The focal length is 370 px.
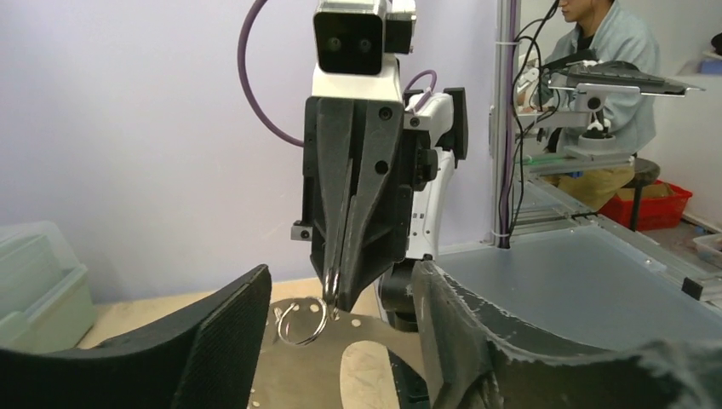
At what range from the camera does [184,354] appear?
0.07m

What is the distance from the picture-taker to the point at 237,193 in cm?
73.7

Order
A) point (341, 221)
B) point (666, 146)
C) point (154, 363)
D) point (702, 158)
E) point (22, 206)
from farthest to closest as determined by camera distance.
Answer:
point (666, 146) > point (702, 158) > point (22, 206) > point (341, 221) > point (154, 363)

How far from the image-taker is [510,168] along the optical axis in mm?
744

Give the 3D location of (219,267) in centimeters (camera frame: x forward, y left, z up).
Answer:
(79.2, 32.1, -12.9)

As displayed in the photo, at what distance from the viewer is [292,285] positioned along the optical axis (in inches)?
29.82

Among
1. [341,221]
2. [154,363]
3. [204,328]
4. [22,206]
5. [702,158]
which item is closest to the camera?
[154,363]

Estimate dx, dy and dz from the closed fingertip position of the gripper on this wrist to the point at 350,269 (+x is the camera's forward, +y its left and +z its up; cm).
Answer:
(2.0, 0.0, -0.4)

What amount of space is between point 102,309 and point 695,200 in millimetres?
3255

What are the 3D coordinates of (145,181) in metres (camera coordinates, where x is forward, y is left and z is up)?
(0.711, 0.434, 0.052)

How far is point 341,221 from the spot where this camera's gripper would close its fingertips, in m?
0.04

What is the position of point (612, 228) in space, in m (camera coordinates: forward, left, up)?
(0.842, -0.571, -0.049)

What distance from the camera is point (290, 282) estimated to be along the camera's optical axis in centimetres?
76.9

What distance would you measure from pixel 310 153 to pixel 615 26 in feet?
5.53

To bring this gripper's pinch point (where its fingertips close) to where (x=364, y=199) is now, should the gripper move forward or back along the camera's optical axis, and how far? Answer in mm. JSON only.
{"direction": "forward", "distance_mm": 42}

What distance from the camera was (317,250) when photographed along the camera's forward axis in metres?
0.23

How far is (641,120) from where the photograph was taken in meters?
1.41

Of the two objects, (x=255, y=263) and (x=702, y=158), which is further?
(x=702, y=158)

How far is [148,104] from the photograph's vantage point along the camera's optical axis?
66.2cm

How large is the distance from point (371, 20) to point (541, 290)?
1.974 ft

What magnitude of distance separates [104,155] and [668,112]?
330.6 centimetres

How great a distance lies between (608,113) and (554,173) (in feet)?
1.05

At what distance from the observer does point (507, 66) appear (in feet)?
2.20

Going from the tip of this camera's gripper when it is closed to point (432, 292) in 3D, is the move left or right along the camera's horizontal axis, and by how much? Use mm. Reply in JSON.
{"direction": "right", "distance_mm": 30}

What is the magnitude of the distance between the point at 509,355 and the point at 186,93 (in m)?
0.73

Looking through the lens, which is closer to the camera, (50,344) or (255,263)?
(50,344)

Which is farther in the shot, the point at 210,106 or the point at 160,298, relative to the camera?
the point at 160,298
